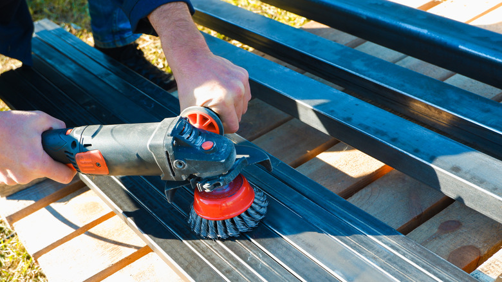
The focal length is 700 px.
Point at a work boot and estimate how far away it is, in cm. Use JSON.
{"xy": [140, 64], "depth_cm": 144.8}
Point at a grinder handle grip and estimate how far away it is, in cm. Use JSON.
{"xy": [105, 149], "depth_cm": 89.9}
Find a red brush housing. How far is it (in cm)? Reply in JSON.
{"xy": [224, 200], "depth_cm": 89.5}
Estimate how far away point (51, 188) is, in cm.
113.1
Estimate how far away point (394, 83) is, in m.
1.120
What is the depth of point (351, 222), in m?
0.927
